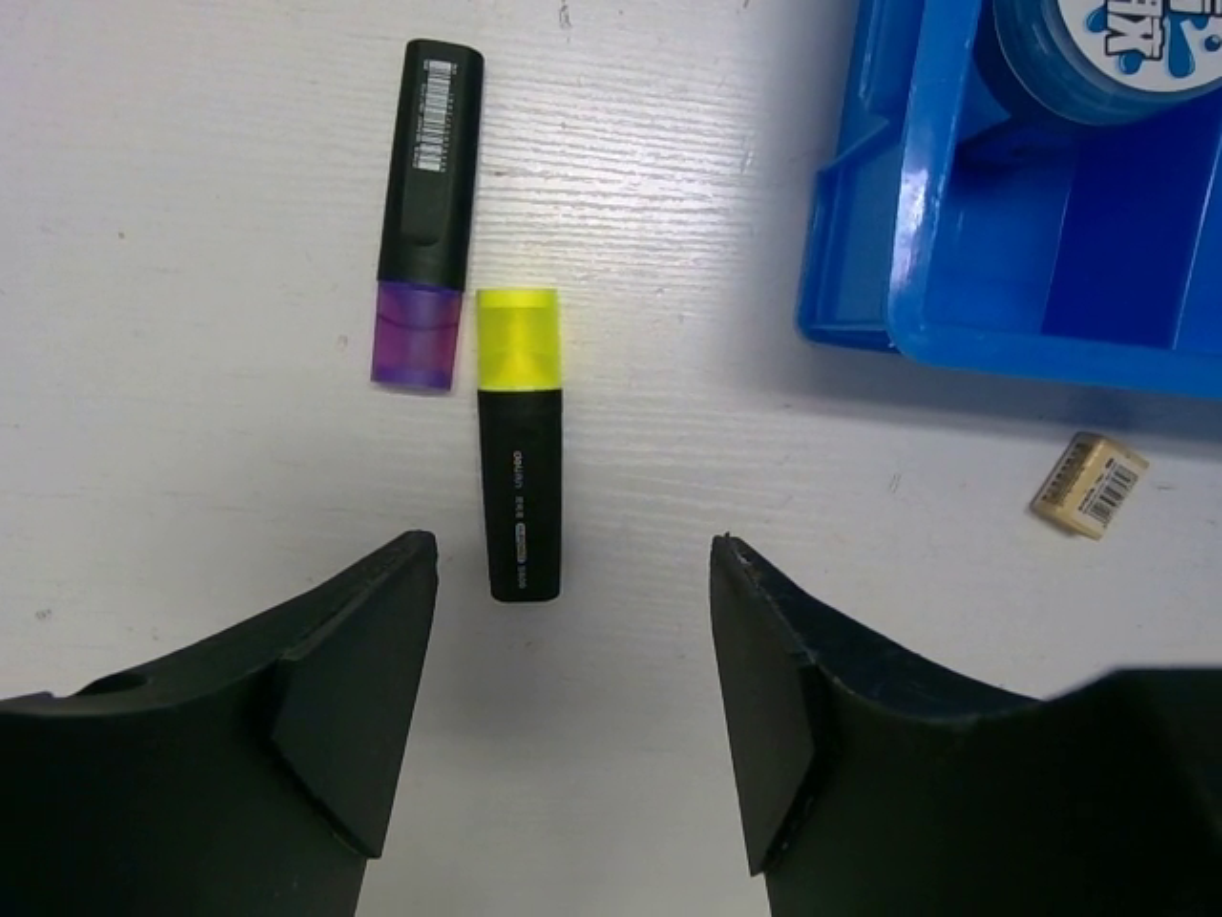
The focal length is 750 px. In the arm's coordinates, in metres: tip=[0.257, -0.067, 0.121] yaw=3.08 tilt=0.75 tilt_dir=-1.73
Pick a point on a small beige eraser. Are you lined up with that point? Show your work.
Small beige eraser: at (1096, 472)
Spot straight below the gripper: (555, 474)
Error right in the picture ≈ 0.187 m
Error up in the picture ≈ -0.001 m
Picture right, in the arm's axes = (cos(yaw), sin(yaw)) = (cos(3.08), sin(3.08)) = (-0.998, 0.062)
Picture up, in the arm's axes = (-sin(yaw), cos(yaw)) = (-0.062, -0.998)
Move = error right · picture right + error up · picture up = 0.187 · (-0.998, 0.062) + (-0.001) · (-0.062, -0.998) = (-0.187, 0.013) m
New position = tip + move = (0.257, -0.067) + (-0.187, 0.013) = (0.070, -0.054) m
Length of the move = √((-0.187)² + 0.013²) = 0.187 m
Lined up (within 0.02 m)? 0.187 ≥ 0.02, so no
